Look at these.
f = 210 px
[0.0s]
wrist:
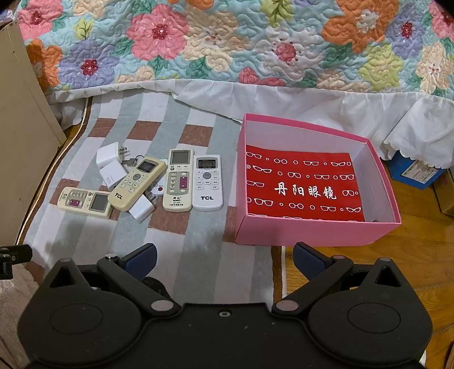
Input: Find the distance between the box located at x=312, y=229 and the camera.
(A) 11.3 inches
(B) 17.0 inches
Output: A
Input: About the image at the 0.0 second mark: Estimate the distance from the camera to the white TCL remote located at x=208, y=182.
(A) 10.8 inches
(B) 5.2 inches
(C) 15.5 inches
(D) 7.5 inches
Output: C
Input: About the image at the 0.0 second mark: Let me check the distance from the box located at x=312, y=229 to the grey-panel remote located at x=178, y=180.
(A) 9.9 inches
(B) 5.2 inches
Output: A
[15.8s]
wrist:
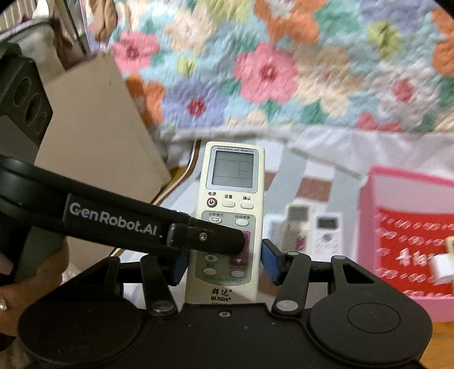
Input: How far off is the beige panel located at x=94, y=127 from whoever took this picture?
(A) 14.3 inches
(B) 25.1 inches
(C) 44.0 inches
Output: A
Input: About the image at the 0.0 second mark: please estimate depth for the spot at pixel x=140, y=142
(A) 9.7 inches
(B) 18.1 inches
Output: B
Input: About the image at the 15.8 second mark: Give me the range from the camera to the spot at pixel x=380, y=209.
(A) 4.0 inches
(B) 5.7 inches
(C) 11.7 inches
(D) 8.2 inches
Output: C
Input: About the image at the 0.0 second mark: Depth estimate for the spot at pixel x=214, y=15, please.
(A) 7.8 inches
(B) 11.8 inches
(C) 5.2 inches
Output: B
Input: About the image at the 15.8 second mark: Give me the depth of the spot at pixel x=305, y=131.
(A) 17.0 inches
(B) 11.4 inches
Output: A
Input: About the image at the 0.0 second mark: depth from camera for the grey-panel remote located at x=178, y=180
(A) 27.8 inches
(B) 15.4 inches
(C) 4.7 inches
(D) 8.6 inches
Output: B
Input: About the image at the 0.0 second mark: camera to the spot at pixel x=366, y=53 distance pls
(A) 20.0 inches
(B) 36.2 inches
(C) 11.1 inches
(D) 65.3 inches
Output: C
